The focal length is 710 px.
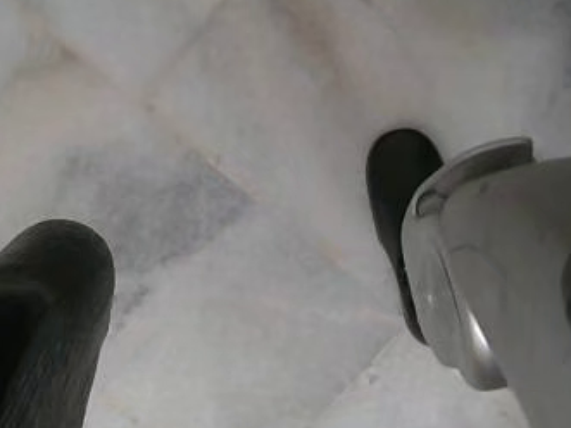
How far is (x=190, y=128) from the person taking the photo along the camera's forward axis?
0.621 metres

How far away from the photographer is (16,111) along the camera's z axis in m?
0.634

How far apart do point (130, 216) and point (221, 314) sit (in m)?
0.121

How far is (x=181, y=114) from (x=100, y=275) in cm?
53.6

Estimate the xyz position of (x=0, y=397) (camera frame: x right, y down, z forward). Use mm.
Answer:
(-26, 17, 64)

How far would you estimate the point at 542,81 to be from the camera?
1.920 feet

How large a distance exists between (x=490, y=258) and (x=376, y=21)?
0.431 meters

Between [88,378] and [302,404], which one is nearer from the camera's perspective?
[88,378]

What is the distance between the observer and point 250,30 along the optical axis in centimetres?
60.4

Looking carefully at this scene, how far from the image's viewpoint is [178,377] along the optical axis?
64.9cm

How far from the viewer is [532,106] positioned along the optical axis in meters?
0.588

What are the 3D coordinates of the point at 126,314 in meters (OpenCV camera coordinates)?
(-0.145, 0.093, 0.647)

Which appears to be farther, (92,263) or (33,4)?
(33,4)

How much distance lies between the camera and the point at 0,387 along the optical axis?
0.064m

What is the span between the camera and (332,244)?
2.039 ft

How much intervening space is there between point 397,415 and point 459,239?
43.5 cm

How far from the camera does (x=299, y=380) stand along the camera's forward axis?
25.16 inches

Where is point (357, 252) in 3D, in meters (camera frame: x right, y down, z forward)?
(0.064, 0.035, 0.620)

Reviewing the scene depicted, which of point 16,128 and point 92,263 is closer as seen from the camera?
point 92,263

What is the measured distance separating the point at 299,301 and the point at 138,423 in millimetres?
192

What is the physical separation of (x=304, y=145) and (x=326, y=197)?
0.049 m
